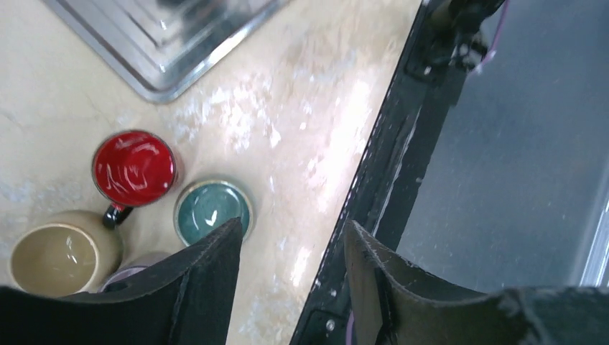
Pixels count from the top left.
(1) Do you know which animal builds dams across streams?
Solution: The beaver
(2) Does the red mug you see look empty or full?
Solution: It looks empty.
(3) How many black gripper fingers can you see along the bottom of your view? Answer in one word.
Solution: Two
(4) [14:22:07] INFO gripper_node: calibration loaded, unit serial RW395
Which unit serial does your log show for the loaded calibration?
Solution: The unit serial in the log is RW395.
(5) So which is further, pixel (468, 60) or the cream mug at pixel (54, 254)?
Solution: pixel (468, 60)
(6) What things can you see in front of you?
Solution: I can see a metal tray, several mugs including red, cream and teal ones, and a speckled counter.
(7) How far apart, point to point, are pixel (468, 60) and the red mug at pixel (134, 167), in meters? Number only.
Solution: 0.552
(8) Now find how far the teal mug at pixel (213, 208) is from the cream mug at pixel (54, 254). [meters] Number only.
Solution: 0.189
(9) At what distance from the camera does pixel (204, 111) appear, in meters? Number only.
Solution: 0.448
